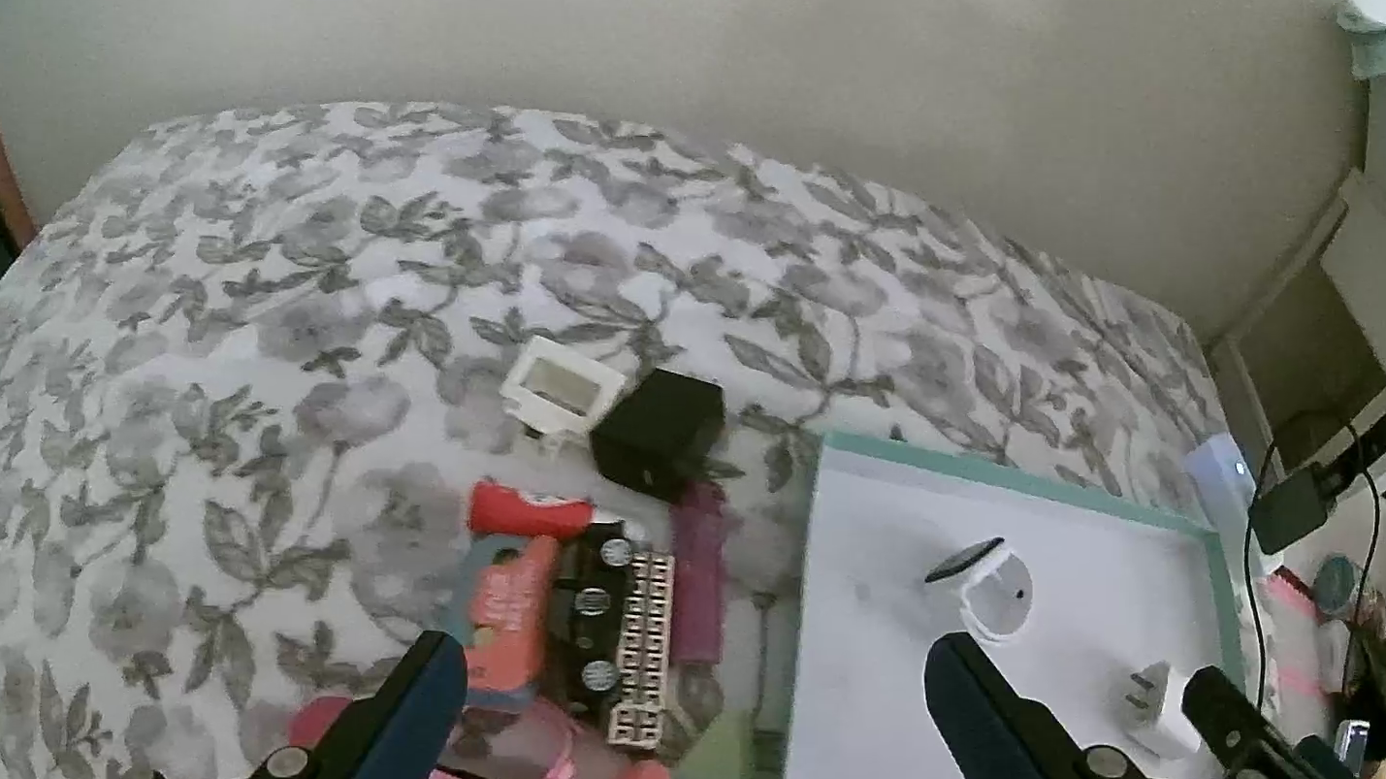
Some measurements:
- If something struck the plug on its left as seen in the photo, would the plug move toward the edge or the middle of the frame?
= the edge
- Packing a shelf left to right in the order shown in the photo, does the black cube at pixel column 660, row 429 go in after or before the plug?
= before
